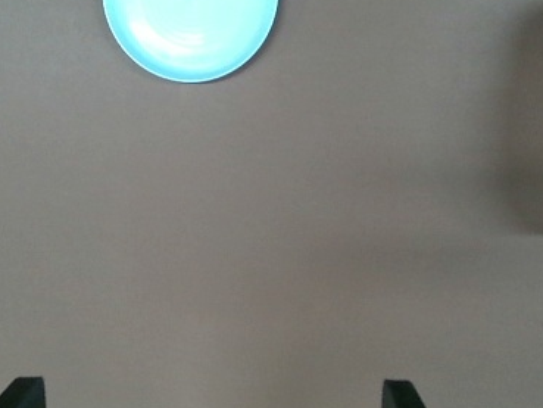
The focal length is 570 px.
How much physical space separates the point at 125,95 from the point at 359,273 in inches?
13.09

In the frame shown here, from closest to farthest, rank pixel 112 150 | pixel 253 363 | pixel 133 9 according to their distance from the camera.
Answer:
1. pixel 133 9
2. pixel 112 150
3. pixel 253 363

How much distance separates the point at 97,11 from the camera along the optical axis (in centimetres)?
60.6

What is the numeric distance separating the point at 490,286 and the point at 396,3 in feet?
1.101

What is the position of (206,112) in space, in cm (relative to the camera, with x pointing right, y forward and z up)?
(-7.2, 62.8, 10.1)

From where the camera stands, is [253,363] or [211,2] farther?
[253,363]

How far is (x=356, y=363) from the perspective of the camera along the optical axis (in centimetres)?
68.6

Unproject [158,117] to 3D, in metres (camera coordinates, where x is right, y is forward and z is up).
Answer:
(-0.126, 0.628, 0.096)

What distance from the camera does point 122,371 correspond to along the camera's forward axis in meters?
0.688

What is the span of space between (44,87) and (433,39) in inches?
16.83

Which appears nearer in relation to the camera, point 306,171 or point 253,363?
point 306,171

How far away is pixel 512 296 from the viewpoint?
2.197ft

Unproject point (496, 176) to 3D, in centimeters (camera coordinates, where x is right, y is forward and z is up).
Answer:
(25.0, 64.2, 3.1)

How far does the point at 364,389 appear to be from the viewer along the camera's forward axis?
0.693 m

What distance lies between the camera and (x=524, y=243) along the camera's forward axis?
658mm

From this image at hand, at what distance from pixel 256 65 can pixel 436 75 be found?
0.638 feet

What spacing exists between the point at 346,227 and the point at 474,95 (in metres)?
0.200

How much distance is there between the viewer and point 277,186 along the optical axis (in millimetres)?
644

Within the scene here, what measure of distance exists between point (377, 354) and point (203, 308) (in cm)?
21.3

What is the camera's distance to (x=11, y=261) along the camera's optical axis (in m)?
0.660

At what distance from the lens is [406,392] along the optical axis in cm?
14.3

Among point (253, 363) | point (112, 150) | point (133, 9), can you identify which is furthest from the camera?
point (253, 363)
